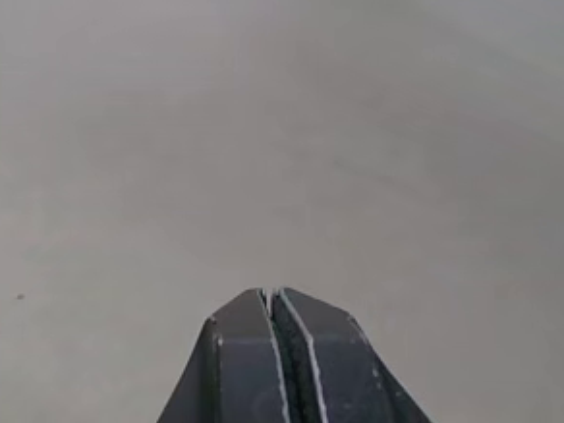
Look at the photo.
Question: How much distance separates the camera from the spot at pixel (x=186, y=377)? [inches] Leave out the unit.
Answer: 3.0

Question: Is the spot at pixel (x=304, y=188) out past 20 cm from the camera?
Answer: yes

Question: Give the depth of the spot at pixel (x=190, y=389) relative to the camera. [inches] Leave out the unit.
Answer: 2.9

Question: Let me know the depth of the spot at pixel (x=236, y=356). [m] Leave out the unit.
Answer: 0.073

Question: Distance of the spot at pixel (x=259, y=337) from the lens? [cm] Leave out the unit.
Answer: 7.6

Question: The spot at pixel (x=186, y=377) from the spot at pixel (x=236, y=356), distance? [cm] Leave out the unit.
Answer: 0.7

